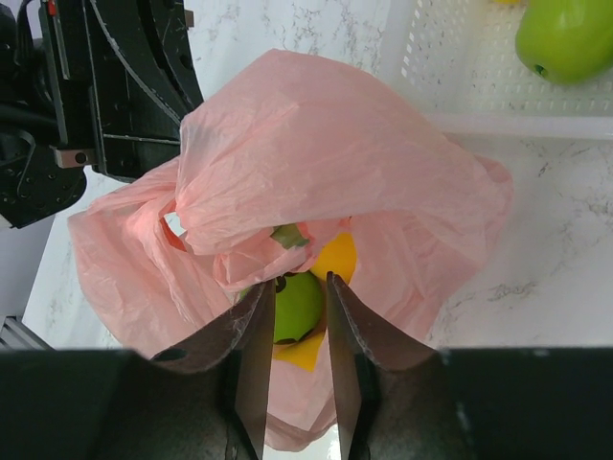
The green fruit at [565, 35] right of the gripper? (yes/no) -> yes
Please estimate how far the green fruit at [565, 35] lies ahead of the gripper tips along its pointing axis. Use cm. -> 19.2 cm
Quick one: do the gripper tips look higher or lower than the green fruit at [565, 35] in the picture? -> lower
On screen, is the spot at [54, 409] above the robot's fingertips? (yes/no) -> no
